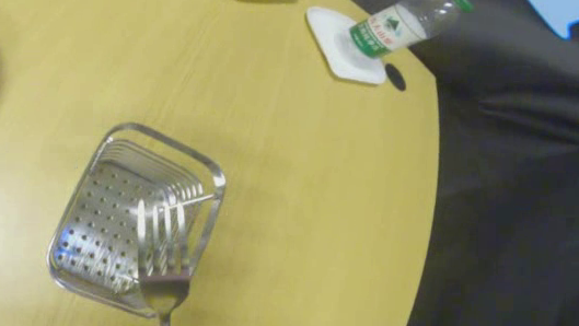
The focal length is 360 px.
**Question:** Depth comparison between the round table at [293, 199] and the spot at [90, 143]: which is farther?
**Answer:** the round table at [293, 199]

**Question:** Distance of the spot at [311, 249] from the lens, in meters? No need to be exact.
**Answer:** 0.36 m

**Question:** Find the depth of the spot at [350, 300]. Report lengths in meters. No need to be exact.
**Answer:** 0.39 m

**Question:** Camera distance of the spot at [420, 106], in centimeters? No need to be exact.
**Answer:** 61 cm

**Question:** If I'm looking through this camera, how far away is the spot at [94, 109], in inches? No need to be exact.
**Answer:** 10 in

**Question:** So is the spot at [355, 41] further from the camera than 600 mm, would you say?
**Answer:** no

